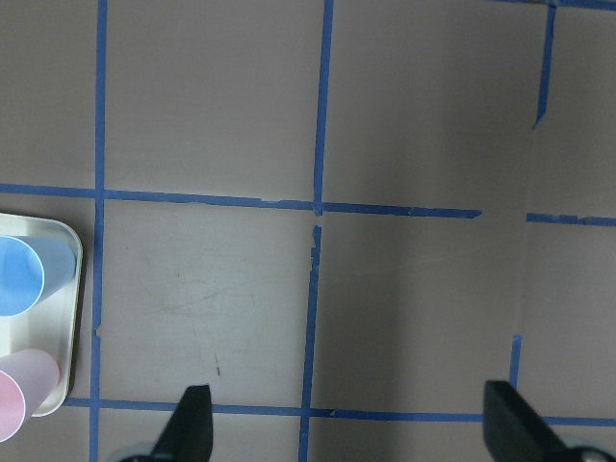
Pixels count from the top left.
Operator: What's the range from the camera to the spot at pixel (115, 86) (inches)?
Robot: 18.9
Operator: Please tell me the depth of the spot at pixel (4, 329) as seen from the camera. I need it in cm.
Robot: 49.7
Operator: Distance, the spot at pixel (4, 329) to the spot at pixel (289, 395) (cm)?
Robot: 32.8
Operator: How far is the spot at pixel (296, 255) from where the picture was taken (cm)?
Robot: 50.3
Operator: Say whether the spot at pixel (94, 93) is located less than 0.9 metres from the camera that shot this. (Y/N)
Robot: Y
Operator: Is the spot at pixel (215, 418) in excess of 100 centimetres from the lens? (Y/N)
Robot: N
